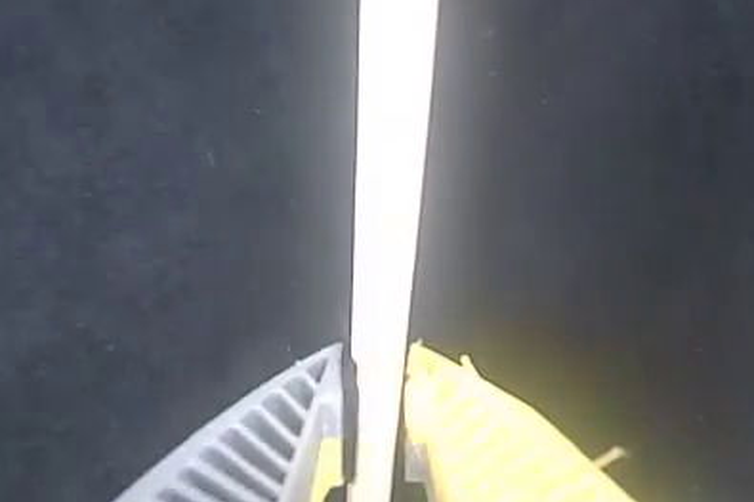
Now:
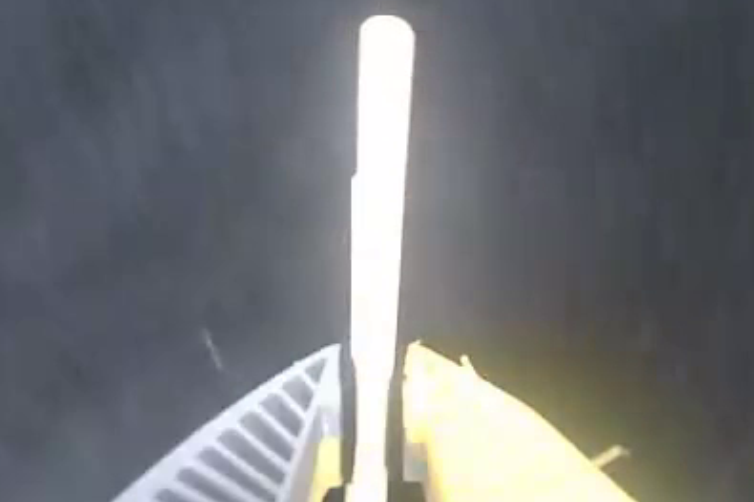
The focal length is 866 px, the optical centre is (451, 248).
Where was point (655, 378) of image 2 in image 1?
out of view
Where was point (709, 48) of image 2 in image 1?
[682, 369]
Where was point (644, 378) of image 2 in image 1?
out of view
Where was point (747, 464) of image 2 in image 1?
out of view
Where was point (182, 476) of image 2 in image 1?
on the gripper
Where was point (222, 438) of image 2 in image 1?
on the gripper
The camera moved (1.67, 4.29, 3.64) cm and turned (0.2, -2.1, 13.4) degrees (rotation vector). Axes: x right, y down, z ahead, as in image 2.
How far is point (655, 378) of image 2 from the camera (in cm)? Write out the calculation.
Same point in image 1: out of view, so can't triangulate
Estimated depth ~ 14.1 cm
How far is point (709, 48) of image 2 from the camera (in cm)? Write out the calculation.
Same point in image 1: (682, 369)
Lens distortion: small
Without the rotation = (682, 369) rotated by (-0.2, 2.1, -13.4) degrees = (739, 312)
Shift in y = 312 - 48 = 264 px
Pixels from centre = 312 - 248 = 64 px
Depth = (focal length * move down - pixels from centre * move ahead) / shift = (866 * 4.29 - 64 * 3.64) / 264 = (3715.14 - 232.96) / 264 = 3482.18 / 264 = 13.2 cm
